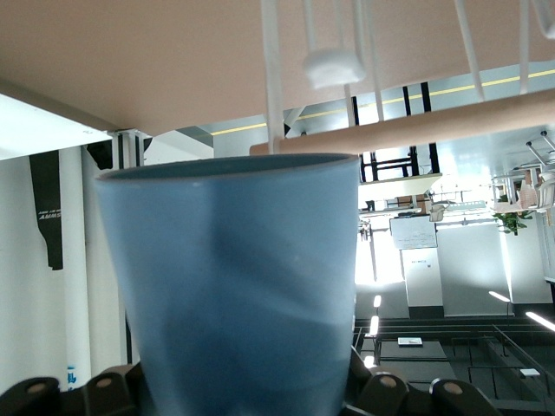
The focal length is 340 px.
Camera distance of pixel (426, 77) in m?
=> 0.472 m
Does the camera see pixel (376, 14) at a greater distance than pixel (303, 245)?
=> yes
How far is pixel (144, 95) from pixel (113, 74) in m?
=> 0.064 m
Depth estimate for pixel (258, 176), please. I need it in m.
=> 0.073 m
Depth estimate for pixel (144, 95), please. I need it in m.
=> 0.461 m
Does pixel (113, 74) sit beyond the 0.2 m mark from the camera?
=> yes
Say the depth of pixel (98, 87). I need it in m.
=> 0.427 m
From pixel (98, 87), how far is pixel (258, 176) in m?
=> 0.448 m
